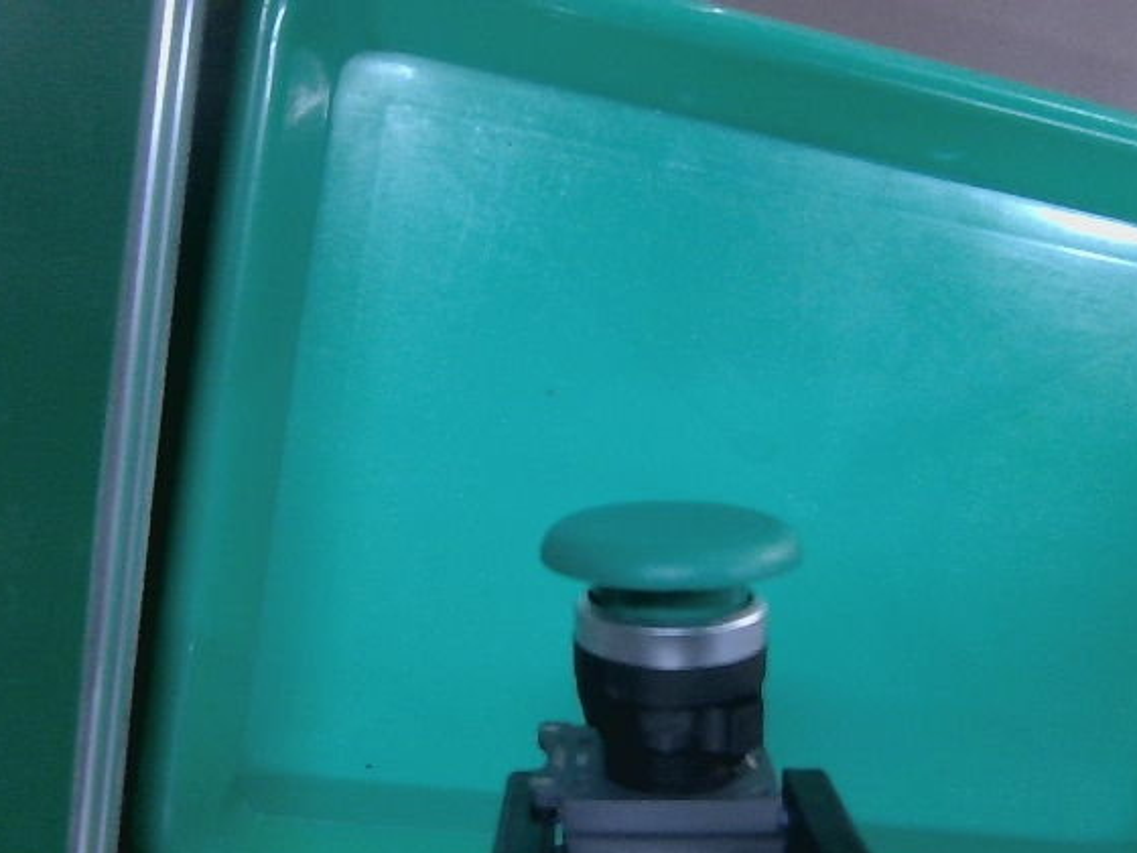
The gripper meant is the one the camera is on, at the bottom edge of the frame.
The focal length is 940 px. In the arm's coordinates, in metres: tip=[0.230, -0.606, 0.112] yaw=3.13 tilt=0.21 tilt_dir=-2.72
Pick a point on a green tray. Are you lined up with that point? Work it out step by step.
Green tray: pixel (567, 254)
Where the gripper would land: (666, 827)
Error right in the image ≈ 0.002 m
Error up in the image ≈ 0.121 m
Image right, in the arm's axes = (cos(yaw), sin(yaw)) = (cos(3.13), sin(3.13)) = (-1.000, 0.012)
Image up, in the arm's axes = (-sin(yaw), cos(yaw)) = (-0.012, -1.000)
Move = error right × image right + error up × image up = 0.002 × (-1.000, 0.012) + 0.121 × (-0.012, -1.000) = (-0.003, -0.121) m
Goal = tip + move = (0.230, -0.606) + (-0.003, -0.121) = (0.227, -0.727) m
Distance to move = √((-0.003)² + (-0.121)²) = 0.121 m
Lined up (within 0.02 m)? 0.121 ≥ 0.02, so no
